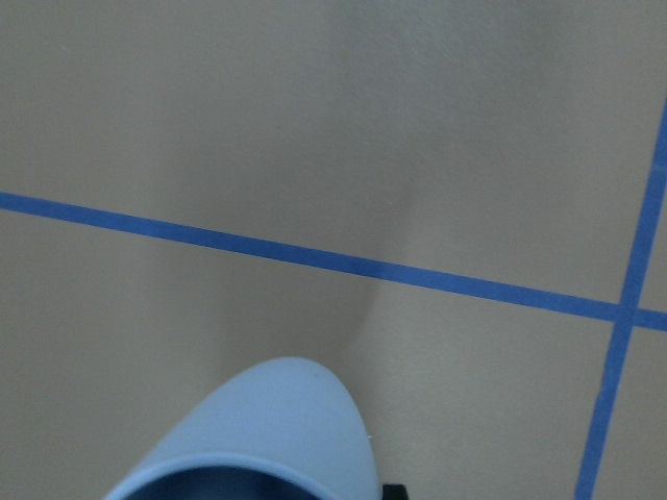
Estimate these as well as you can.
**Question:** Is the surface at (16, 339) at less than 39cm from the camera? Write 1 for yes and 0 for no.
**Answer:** 1

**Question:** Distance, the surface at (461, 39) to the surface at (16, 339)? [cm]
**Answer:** 28.9cm.

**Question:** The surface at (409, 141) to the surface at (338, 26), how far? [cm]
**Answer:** 6.6cm.

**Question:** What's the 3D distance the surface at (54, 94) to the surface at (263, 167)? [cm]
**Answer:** 11.6cm.

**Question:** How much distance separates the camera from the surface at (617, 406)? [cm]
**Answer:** 25.4cm.

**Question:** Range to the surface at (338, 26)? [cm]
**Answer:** 23.6cm.

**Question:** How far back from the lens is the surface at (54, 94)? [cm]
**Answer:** 25.0cm.

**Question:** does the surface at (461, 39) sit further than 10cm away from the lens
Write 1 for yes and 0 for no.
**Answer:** 1

